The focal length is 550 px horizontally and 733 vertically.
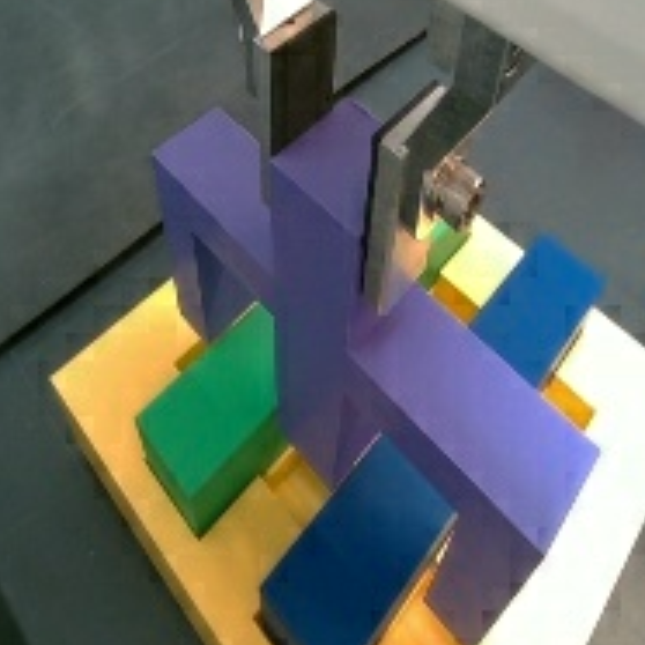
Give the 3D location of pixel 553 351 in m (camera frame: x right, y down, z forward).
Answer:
(0.104, 0.010, 0.248)

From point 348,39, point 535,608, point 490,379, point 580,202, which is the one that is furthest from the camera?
point 348,39

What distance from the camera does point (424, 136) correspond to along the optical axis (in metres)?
0.113

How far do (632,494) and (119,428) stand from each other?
0.233 meters

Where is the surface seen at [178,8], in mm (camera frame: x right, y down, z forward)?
(-101, -165, 380)

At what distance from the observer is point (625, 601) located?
0.275 meters

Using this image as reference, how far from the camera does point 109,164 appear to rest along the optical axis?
1.158 ft

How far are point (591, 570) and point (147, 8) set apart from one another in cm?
36.0

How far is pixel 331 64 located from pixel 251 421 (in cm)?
11.7

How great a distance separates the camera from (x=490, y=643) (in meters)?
0.210

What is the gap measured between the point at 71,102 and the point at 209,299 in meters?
0.189

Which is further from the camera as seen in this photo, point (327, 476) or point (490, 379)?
point (327, 476)

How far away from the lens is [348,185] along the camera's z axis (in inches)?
5.42

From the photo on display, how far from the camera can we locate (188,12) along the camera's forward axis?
15.12 inches

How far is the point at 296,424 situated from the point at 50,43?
0.853ft

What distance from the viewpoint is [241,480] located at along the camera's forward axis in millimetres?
230

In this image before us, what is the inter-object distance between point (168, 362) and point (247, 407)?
6.2 cm

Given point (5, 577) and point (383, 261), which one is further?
point (5, 577)

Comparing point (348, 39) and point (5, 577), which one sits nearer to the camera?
point (5, 577)

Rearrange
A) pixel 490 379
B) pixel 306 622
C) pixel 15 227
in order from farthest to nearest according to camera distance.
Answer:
pixel 15 227, pixel 306 622, pixel 490 379

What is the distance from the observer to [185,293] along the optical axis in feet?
0.743

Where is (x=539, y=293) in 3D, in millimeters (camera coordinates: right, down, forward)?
(104, -11, 265)

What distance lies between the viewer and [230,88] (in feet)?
1.326
